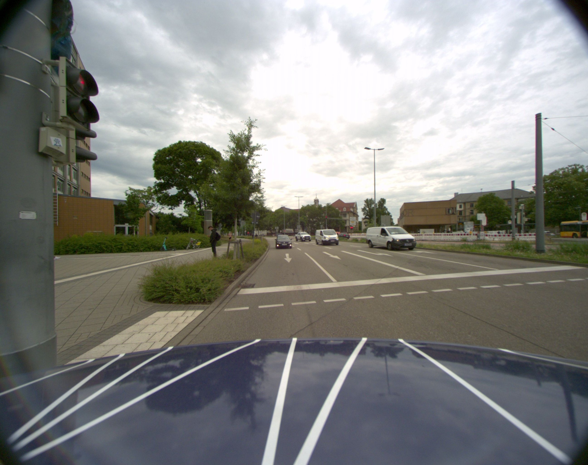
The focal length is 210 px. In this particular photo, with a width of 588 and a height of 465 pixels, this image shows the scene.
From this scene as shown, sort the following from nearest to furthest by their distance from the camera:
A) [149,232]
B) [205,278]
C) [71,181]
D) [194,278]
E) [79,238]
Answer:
[205,278] → [194,278] → [79,238] → [149,232] → [71,181]

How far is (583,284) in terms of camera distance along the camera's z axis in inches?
216

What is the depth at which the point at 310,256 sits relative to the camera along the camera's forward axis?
45.2 ft

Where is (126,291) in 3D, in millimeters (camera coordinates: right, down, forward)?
(-4719, 1588, 5786)

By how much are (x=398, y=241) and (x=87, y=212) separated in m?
28.9

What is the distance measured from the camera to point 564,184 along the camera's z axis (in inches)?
2353

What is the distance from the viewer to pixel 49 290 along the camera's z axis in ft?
18.6

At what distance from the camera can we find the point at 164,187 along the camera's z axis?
4212cm

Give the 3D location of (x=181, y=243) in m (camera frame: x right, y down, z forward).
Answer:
(-10.40, 0.81, 18.90)

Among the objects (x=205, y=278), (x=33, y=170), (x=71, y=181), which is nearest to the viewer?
(x=33, y=170)

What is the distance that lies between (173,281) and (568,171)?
336ft

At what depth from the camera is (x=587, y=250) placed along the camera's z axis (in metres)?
8.87

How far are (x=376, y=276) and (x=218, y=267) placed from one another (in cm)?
558

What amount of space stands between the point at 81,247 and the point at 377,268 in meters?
19.9

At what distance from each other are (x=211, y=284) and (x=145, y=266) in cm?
672

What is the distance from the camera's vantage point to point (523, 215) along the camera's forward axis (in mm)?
25511

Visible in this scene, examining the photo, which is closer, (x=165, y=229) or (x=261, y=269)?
(x=261, y=269)

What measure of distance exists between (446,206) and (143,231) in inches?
1977

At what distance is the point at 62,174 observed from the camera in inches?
87.0

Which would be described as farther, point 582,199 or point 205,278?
point 582,199

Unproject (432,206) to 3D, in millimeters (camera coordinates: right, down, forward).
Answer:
(27684, -5726, 41493)

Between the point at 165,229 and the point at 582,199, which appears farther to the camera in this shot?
the point at 582,199

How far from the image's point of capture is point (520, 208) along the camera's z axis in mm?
25875
